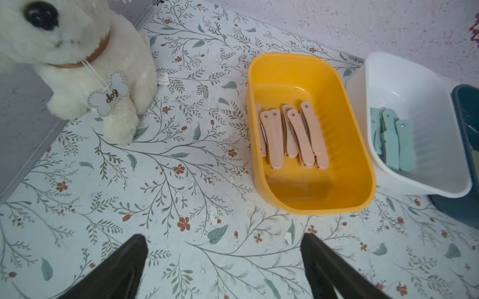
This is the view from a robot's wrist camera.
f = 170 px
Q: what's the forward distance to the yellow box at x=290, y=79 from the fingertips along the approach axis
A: Looks like 283 mm.
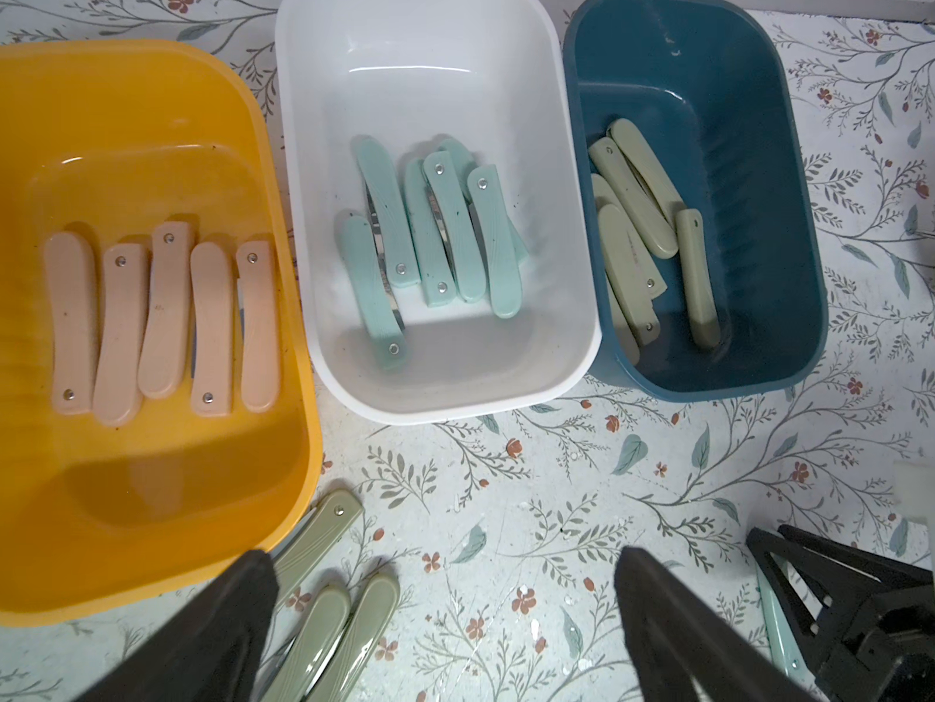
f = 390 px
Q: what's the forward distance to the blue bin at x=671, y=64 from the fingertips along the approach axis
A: Looks like 293 mm.
